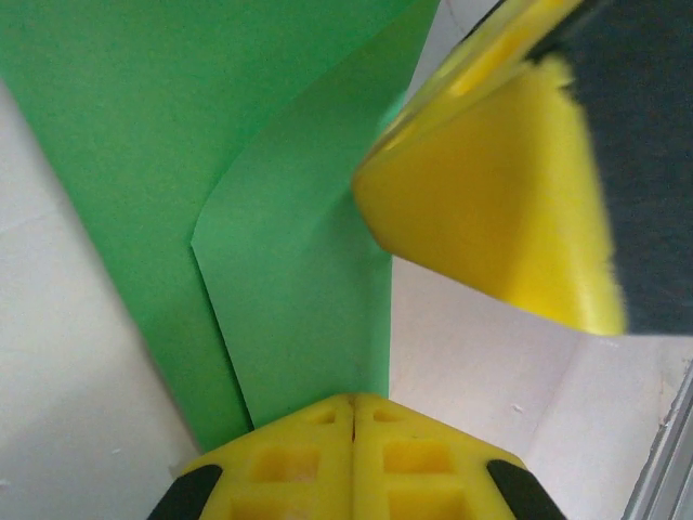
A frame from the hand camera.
1. Tell me if the paper at (292, 271) is beyond 40mm from the camera.
A: Yes
B: No
A
2. How far into the scene is the spot at pixel (147, 290), counting from the camera?
A: 139mm
B: 70mm
B
3. Check if the spot at pixel (72, 18) is closer to camera than the spot at pixel (340, 50).
A: Yes
B: No
A
4. How distant is the spot at pixel (340, 50) from the paper at (292, 271)?
A: 47mm
B: 90mm
C: 172mm
A
